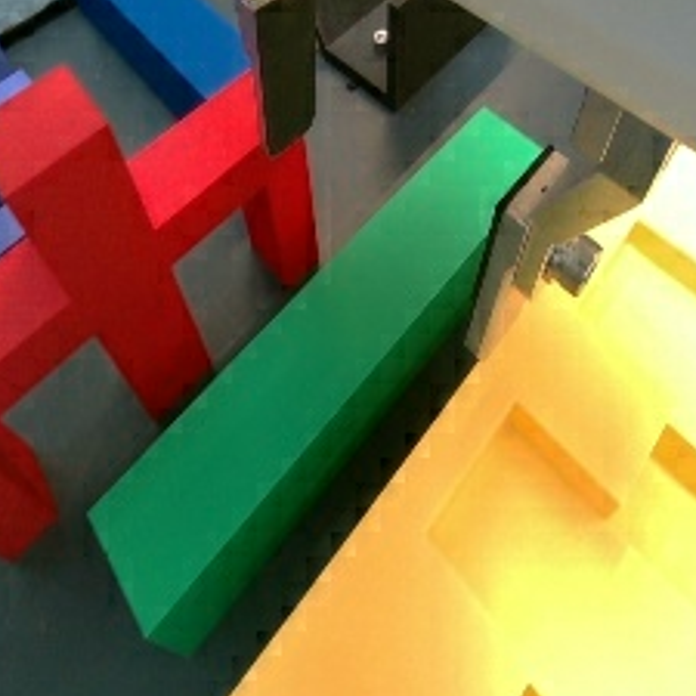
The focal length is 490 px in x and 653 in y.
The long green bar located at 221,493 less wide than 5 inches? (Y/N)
Y

